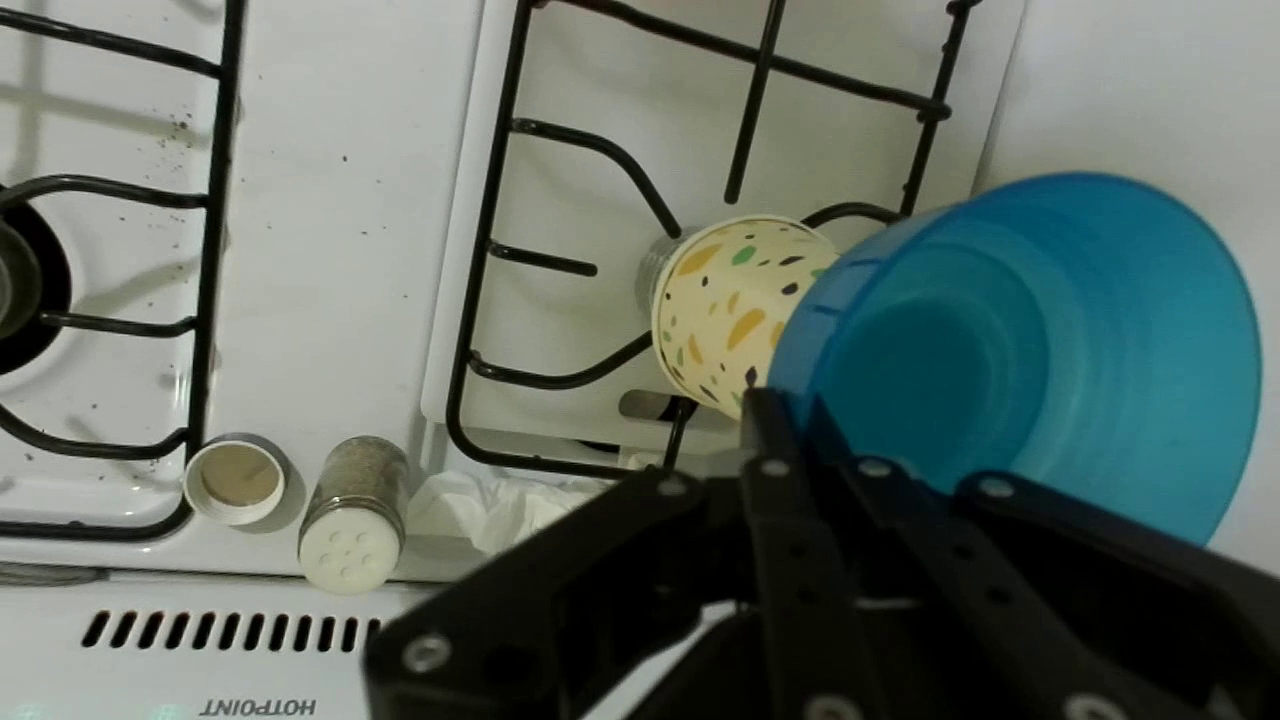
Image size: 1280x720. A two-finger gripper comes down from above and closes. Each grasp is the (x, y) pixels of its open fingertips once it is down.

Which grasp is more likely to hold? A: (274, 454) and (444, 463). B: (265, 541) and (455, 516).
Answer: B

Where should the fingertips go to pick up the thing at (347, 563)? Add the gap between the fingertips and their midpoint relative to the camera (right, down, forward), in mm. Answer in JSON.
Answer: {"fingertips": [[284, 498], [428, 536]], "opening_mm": 65, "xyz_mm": [-130, 70, 332]}

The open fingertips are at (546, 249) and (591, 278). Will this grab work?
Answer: No

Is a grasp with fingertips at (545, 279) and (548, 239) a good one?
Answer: Yes

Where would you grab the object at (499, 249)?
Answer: [[535, 285], [546, 231]]

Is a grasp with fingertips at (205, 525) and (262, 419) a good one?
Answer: Yes

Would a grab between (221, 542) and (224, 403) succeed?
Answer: Yes

